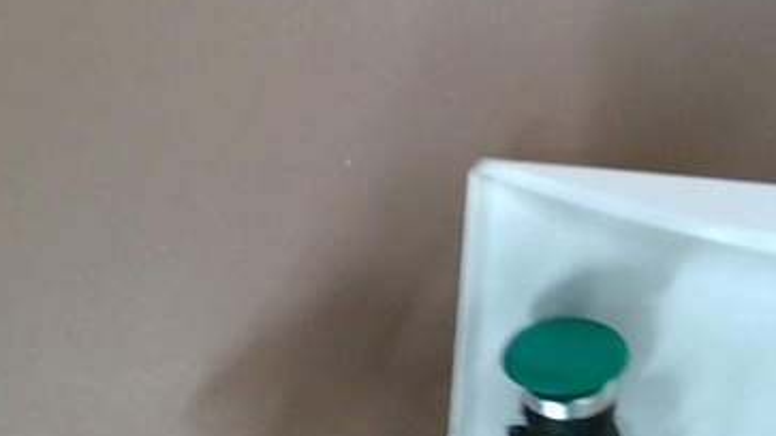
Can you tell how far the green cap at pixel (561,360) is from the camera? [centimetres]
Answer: about 26.0 centimetres
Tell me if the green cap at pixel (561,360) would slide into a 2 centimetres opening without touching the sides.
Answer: nope
